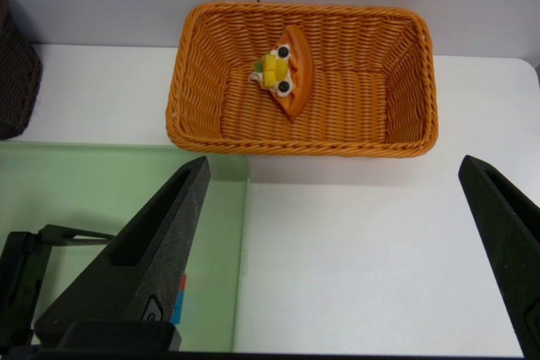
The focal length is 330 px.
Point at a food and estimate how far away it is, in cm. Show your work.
Location: (283, 70)
Edge pixels: (270, 93), (310, 53)
Size in the image = √((310 - 270)² + (93 - 53)²) = 57 px
Physical size ≈ 6.9 cm
Depth = focal length × physical size / size in the image = 330 × 6.9 / 57 = 39.9 cm
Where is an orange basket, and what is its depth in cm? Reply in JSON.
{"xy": [368, 117], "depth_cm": 44.2}
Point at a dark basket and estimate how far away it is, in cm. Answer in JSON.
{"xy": [10, 61], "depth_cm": 40.5}
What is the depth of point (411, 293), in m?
0.381
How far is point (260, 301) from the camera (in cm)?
37.8
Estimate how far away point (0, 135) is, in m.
0.421
